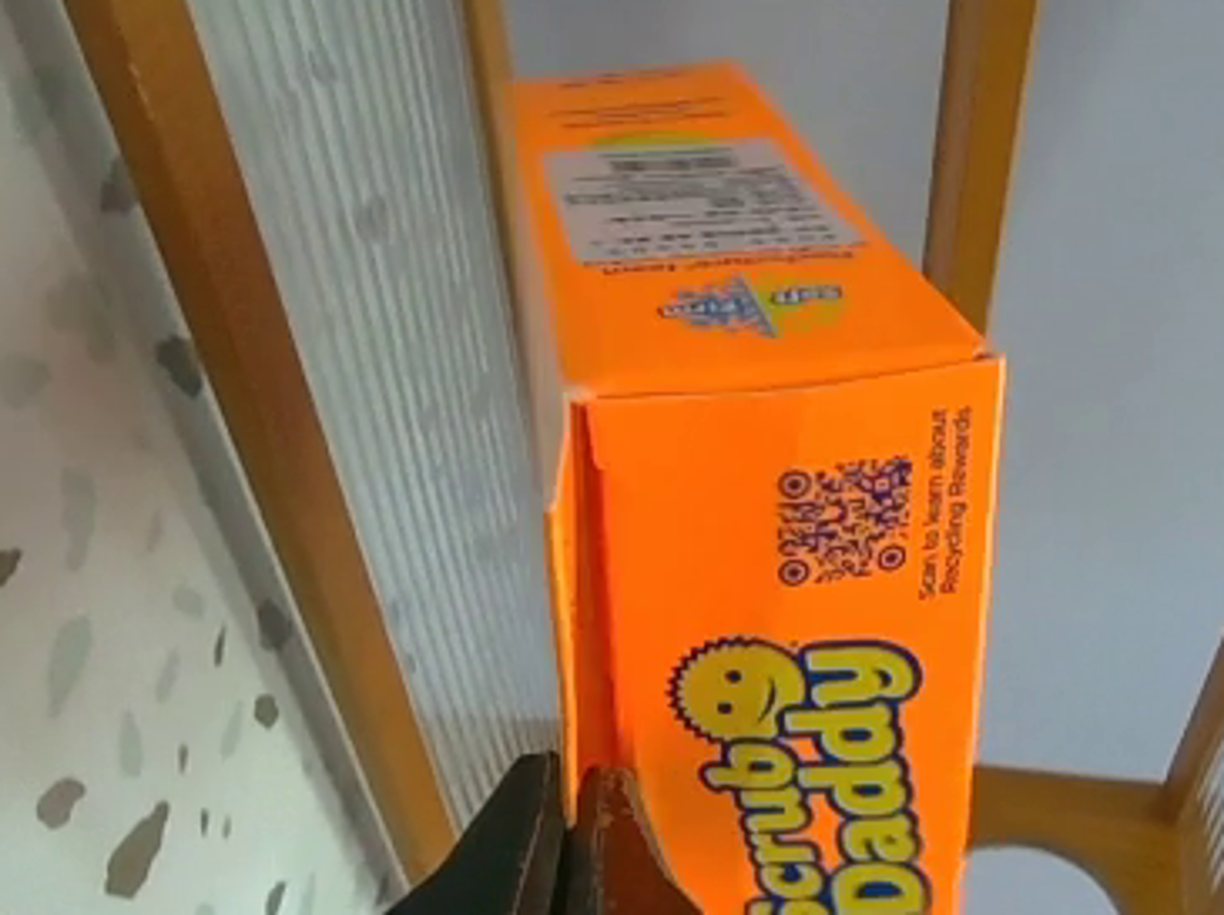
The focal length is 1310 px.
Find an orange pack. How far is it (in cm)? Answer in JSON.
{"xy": [769, 407], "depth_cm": 12.0}
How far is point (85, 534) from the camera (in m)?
0.24
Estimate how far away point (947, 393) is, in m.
0.12
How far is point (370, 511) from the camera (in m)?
0.37
